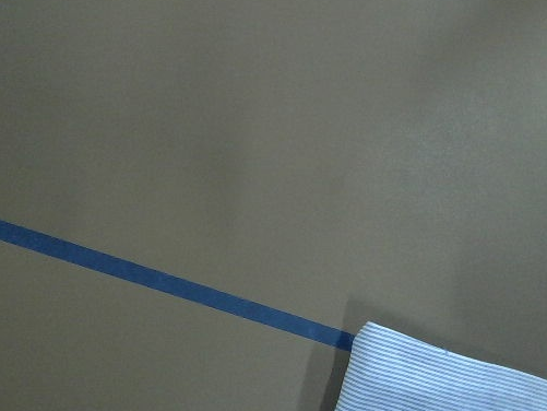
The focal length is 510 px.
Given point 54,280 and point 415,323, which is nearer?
point 54,280

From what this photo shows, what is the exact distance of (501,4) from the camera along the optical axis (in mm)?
351

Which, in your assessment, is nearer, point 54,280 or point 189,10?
point 54,280

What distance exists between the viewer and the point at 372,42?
12.84 inches

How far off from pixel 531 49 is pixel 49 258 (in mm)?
335

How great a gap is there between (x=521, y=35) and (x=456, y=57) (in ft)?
0.179

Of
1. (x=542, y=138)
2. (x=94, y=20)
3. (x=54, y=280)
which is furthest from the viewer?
(x=542, y=138)

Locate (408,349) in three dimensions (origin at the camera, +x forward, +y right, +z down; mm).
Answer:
(289, 78, 82)

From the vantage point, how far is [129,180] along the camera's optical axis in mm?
282

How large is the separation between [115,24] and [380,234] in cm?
19.8

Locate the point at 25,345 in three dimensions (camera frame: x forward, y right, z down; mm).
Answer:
(259, -127, 72)

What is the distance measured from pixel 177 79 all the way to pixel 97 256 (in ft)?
0.361

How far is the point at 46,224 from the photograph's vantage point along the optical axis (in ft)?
0.887

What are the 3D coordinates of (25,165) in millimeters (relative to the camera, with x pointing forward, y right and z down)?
(273, -132, -21)

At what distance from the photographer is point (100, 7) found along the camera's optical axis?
0.294m

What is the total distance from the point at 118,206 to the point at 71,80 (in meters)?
0.075

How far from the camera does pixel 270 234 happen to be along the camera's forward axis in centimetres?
29.3

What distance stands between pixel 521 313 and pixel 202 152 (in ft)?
0.722

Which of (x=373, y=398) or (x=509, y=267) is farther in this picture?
(x=509, y=267)

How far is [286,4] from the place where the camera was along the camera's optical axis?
12.52 inches

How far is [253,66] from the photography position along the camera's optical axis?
0.307 metres

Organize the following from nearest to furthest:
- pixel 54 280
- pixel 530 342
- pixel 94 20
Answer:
1. pixel 54 280
2. pixel 94 20
3. pixel 530 342

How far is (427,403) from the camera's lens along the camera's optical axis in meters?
0.288
